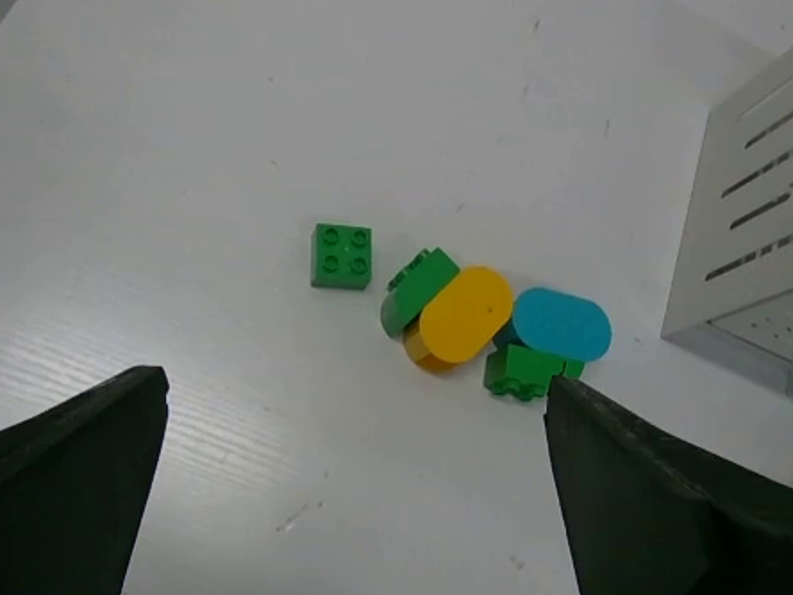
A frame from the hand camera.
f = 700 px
### Suppose the green brick at pixel <517, 370> stays put and the gripper edges left from the camera's view. Does the gap between them shrink?
No.

### For the longest reach from an image edge to the green brick at pixel <517, 370>, should the arm enter from the right or left edge?
Left.

